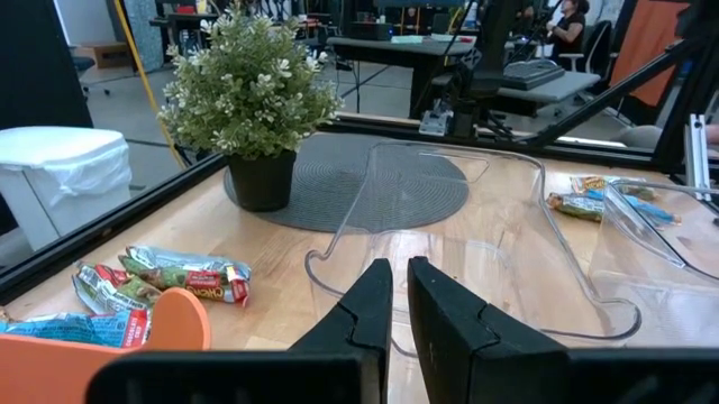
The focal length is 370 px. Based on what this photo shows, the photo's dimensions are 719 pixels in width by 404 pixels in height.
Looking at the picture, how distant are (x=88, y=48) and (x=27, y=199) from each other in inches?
184.23

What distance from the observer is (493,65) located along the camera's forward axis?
0.635 meters

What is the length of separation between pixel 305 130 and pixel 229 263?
15.9 cm

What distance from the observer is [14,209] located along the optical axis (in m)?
1.408

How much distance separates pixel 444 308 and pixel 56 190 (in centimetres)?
169.8

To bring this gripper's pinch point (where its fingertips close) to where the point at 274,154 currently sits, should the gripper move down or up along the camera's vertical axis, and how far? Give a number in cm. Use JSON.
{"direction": "up", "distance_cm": 7.6}

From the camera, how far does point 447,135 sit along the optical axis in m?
0.738

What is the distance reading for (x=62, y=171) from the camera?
4.281ft

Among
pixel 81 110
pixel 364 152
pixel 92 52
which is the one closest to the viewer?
pixel 364 152

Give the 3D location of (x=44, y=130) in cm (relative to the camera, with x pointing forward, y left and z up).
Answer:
(154.2, 136.4, 32.3)

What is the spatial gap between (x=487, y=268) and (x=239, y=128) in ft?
0.953

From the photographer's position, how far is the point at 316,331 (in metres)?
0.064

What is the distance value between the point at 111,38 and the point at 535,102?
6.272 meters

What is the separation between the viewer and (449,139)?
73.8 centimetres

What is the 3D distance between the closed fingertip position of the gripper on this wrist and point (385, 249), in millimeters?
302

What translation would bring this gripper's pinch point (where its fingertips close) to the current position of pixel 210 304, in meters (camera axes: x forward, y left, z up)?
(0.212, 0.145, -0.069)

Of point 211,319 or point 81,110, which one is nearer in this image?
point 211,319

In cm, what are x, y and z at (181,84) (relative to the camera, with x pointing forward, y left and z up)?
(36.0, 18.1, 12.1)

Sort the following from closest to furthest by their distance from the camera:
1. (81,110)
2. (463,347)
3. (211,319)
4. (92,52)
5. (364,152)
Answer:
(463,347) < (211,319) < (364,152) < (81,110) < (92,52)

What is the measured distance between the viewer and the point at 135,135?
325.7 centimetres

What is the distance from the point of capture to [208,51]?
355 mm

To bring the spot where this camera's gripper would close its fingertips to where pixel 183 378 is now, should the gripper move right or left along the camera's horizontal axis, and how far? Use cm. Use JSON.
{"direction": "left", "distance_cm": 2.8}

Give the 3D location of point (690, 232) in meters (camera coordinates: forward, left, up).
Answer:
(0.458, -0.417, -0.034)

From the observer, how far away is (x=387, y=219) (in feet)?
1.484

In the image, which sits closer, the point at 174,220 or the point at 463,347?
the point at 463,347

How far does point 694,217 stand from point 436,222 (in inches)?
14.49

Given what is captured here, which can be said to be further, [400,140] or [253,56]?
[400,140]
